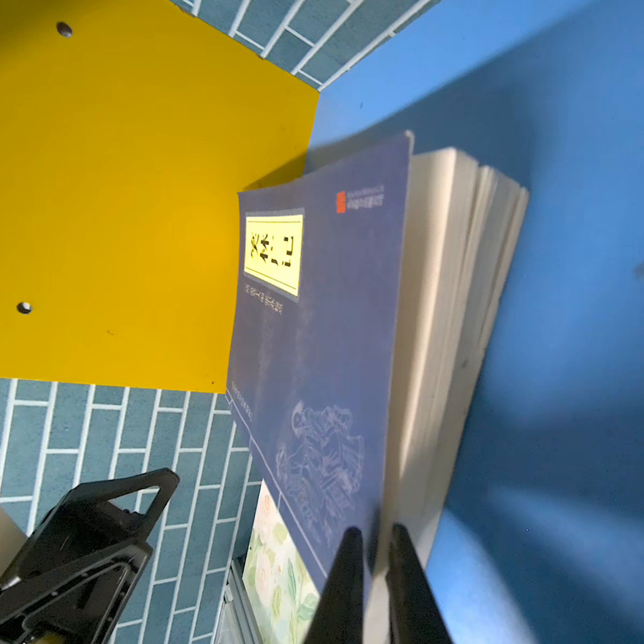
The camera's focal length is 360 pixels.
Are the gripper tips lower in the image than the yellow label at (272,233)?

yes

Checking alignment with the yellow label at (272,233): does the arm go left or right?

left

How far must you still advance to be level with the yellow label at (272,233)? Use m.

0.115 metres

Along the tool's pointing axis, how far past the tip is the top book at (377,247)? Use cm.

3.1 centimetres

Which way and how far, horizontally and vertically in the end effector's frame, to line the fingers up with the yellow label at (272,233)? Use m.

left 0.044 metres, up 0.050 metres

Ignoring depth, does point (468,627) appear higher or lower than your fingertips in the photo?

lower

